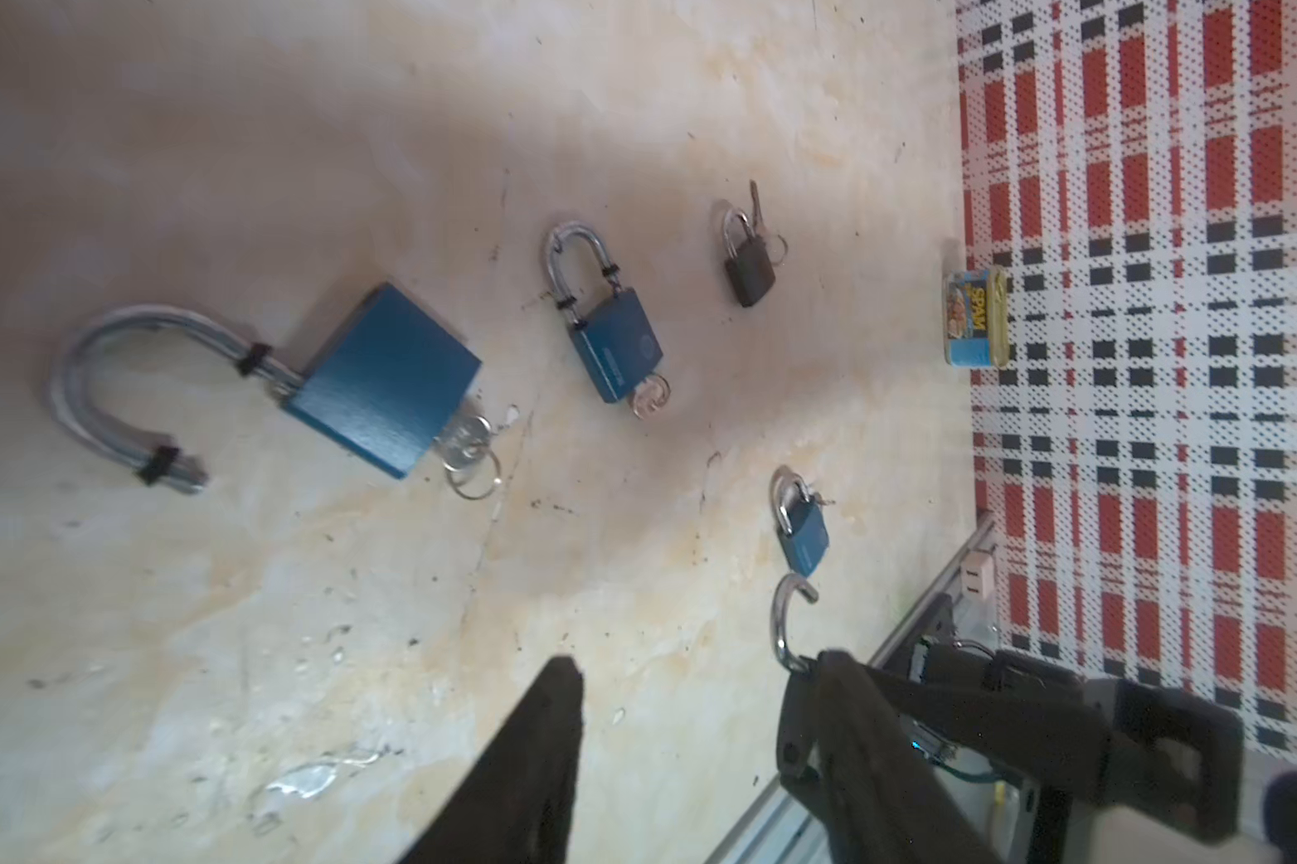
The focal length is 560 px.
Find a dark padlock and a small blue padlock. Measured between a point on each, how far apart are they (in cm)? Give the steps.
Dark padlock: at (750, 272), depth ≈ 32.1 cm
Small blue padlock: at (613, 337), depth ≈ 23.8 cm
Offset across the image ≈ 7.7 cm
Depth offset = 32.1 − 23.8 = 8.3 cm
Distance = √(offset across the image² + depth offset²) = √(7.7² + 8.3²) = 11.3 cm
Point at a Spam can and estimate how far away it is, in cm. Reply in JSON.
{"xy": [978, 288], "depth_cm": 58.3}
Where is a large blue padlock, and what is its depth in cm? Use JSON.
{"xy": [381, 392], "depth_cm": 16.8}
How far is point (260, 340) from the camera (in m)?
0.159
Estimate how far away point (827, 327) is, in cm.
41.0
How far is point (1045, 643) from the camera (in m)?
0.732
